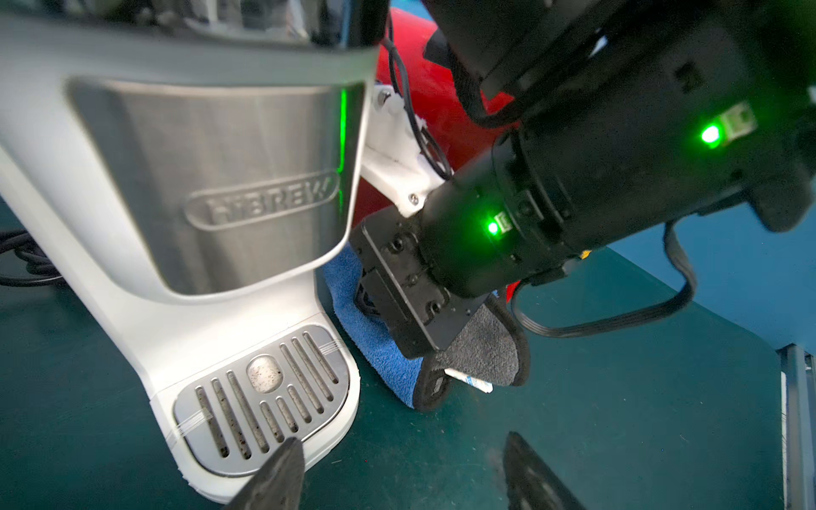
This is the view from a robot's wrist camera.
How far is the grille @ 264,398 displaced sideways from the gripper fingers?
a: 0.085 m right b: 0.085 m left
b
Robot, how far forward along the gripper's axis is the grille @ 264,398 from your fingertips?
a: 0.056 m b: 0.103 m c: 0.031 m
a
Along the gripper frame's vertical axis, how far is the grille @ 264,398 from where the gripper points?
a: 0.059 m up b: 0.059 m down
b
